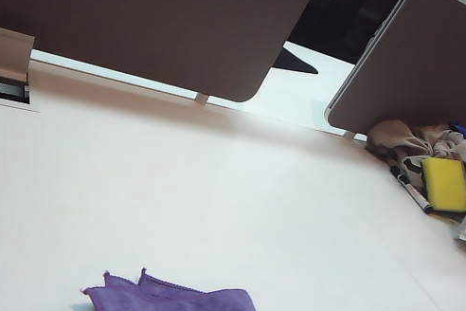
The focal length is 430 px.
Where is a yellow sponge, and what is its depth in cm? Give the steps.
Location: (443, 173)
Edge pixels: (442, 158), (448, 210)
Span in pixels = √((448 − 442)² + (210 − 158)²) = 52 px
Real span ≈ 10.3 cm
Depth = focal length × real span / span in pixels = 430 × 10.3 / 52 = 85.2 cm
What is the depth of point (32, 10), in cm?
62.1
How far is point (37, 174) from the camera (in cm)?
47.0
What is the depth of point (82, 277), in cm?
38.5
